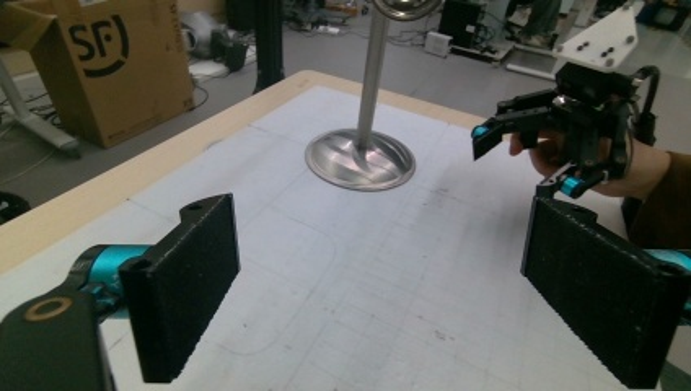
For this image, determine the depth of the spot at (23, 142).
148.0 centimetres

Quick one: depth of the spot at (286, 194)?
40.7 centimetres

How far is the spot at (204, 51) from where the picture was taken?
225.0 centimetres

How much distance separates the camera from the spot at (605, 108)?
31.3 centimetres

Find the real distance, not the image one, between the spot at (336, 150) and the spot at (23, 142).
168.5 centimetres

Let me know the depth of the spot at (401, 219).
39.4 centimetres

